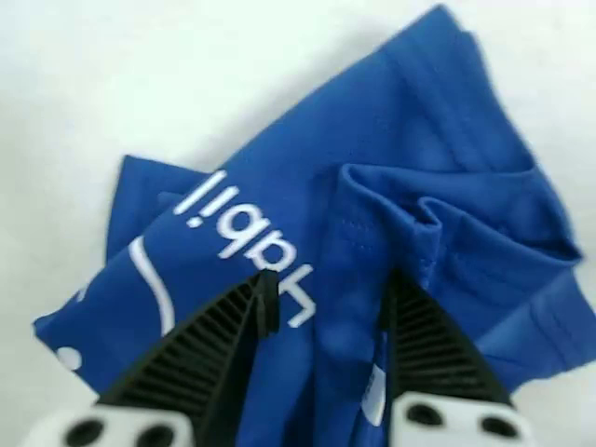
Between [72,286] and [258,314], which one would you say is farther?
[72,286]

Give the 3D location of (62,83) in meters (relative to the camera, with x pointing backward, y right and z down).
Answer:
(-0.147, -0.081, -0.049)

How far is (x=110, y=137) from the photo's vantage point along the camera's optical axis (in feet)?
0.498

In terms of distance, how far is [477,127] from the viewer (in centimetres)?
12.0

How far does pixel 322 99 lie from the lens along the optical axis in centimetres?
12.2

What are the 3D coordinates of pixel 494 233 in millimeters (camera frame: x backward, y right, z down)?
(-121, 57, 3)

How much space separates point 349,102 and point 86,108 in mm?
94

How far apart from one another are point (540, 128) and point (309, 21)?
8.6cm

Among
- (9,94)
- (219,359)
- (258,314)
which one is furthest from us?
(9,94)

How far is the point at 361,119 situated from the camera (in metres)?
0.123

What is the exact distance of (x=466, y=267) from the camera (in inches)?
5.03

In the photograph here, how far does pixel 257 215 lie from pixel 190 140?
4.2cm

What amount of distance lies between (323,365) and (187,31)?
120 mm

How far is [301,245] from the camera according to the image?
5.32 inches

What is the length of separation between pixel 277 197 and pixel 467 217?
0.056 m

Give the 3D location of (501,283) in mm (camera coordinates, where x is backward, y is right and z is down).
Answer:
(-127, 62, 18)

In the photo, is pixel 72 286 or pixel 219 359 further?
pixel 72 286

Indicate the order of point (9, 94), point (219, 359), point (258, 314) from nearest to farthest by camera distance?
point (219, 359), point (258, 314), point (9, 94)

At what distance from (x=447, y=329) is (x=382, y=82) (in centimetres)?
6.9

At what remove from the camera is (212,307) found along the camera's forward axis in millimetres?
110

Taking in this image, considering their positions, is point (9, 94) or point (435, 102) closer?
point (435, 102)

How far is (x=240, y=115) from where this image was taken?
0.147 meters

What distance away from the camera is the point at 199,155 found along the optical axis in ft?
0.500
